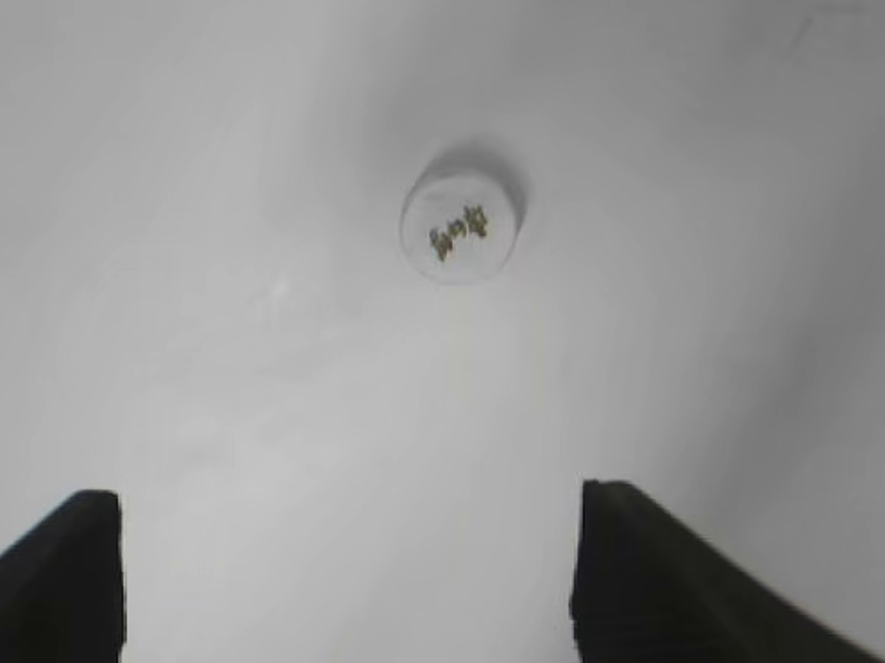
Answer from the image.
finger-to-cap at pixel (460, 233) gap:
11.3cm
